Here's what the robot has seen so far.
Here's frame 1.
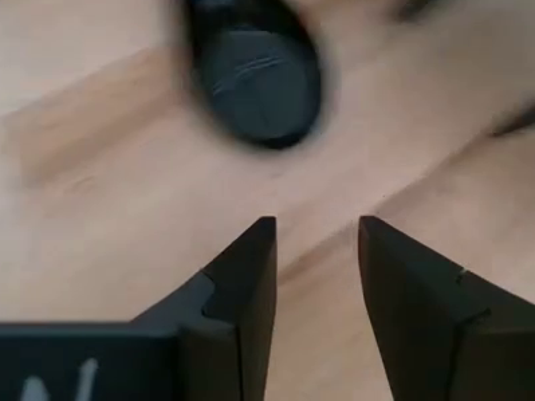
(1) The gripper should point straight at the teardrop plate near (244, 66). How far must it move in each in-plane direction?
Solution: left by 0.9 in, then up by 1.4 in
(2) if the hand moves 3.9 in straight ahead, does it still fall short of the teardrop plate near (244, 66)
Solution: no
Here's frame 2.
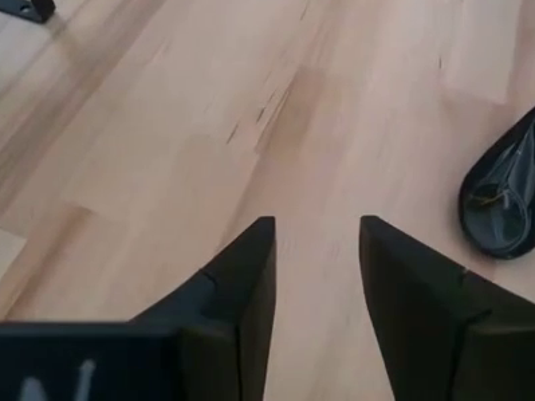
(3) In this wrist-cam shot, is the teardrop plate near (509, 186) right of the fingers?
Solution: yes
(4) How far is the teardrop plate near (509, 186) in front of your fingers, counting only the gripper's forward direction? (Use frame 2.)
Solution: 4.7 in
